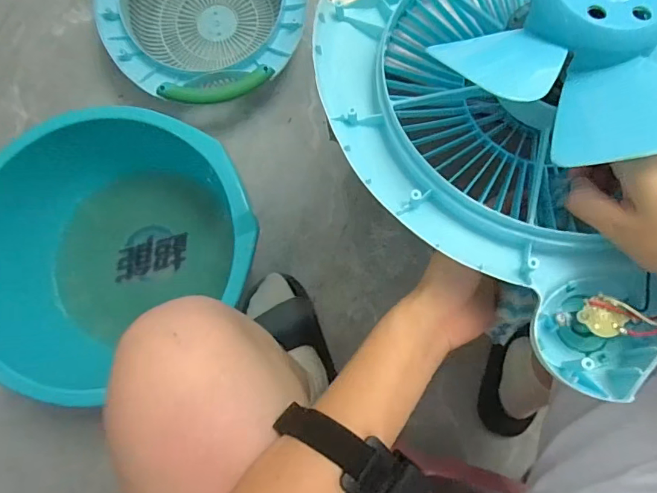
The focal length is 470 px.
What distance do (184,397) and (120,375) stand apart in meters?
0.049

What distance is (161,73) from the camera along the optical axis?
2.766 feet

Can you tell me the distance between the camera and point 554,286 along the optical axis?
31.0cm

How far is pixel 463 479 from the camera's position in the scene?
62.0 cm

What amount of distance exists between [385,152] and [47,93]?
35.28 inches

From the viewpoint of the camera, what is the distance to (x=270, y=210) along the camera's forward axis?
862 millimetres

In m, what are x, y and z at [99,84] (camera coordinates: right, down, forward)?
(-0.459, -0.330, 0.970)

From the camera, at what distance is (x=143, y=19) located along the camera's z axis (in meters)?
0.871

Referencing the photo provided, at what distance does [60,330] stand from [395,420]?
65.5 cm

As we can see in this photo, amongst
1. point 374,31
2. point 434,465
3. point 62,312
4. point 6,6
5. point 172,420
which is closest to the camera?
point 172,420

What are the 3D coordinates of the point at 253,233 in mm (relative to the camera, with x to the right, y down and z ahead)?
(-102, -20, 661)

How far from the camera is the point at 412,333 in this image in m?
0.331

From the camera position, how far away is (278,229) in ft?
2.804

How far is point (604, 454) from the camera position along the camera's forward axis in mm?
340

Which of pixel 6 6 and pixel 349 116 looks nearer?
pixel 349 116

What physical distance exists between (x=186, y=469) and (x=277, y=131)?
648 millimetres

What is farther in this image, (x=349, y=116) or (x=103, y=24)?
(x=103, y=24)

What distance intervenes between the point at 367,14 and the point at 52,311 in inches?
27.15

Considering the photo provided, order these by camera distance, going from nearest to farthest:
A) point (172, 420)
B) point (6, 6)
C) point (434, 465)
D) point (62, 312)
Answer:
point (172, 420)
point (434, 465)
point (62, 312)
point (6, 6)

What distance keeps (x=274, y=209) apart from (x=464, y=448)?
52.9 centimetres

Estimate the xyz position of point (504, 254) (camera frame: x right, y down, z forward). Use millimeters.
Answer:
(124, 5, 318)

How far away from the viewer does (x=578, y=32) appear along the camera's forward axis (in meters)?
0.264

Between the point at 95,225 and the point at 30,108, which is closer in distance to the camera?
the point at 95,225
